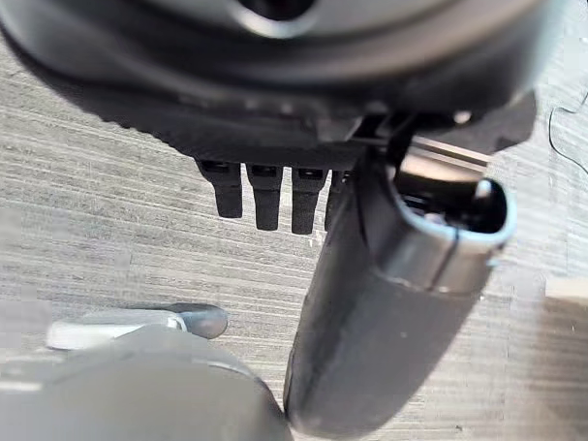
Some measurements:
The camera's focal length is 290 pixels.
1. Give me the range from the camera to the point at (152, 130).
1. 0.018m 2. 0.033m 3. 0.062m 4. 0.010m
3. 0.062m
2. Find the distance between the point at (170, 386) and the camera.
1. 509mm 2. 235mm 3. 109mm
3. 109mm
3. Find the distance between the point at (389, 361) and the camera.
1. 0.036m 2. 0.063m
2. 0.063m
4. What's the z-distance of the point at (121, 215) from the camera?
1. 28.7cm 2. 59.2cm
2. 59.2cm
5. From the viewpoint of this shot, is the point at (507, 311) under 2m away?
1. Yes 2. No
1. Yes
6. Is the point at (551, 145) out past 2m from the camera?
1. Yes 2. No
2. No
